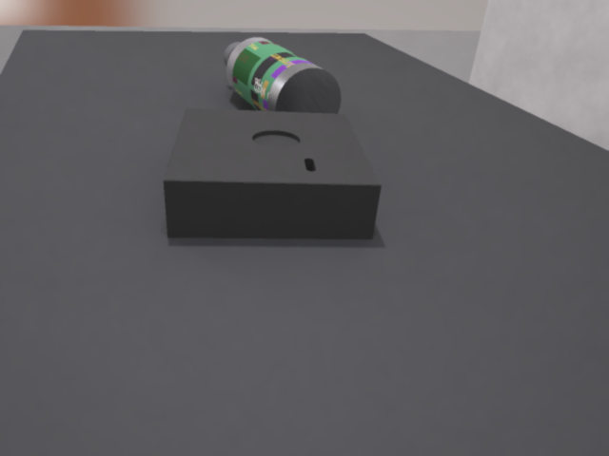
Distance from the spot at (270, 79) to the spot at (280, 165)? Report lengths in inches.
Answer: approx. 5.6 inches
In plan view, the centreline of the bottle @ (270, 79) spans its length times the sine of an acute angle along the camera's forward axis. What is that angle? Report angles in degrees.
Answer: approx. 63 degrees
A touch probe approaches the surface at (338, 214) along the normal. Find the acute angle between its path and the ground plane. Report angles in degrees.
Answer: approx. 0 degrees
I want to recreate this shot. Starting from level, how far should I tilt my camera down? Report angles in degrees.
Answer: approx. 31 degrees
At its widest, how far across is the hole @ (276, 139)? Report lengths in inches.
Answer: approx. 1.2 inches
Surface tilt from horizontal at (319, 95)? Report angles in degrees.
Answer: approx. 90 degrees
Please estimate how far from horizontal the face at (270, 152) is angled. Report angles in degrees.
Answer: approx. 7 degrees
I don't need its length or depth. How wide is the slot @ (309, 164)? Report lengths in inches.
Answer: approx. 0.2 inches
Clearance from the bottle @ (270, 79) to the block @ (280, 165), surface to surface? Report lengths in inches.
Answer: approx. 1.0 inches
